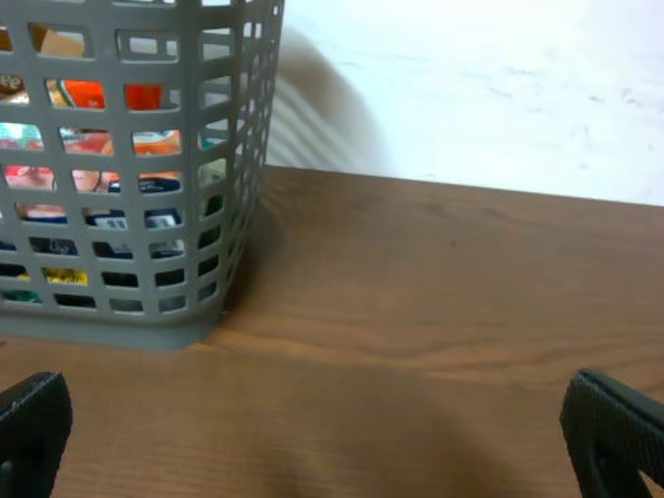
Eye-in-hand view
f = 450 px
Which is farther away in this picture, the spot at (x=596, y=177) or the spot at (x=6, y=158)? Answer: spot at (x=596, y=177)
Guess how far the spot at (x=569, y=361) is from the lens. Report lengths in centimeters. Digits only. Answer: 35.3
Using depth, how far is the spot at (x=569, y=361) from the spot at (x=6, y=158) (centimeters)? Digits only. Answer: 39.8
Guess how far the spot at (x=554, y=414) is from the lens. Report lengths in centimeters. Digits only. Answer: 30.8
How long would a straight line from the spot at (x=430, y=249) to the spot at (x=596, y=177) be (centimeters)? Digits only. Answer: 29.8
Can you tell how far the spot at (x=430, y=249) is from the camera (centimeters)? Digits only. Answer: 47.6
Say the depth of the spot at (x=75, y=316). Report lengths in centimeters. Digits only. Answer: 29.5
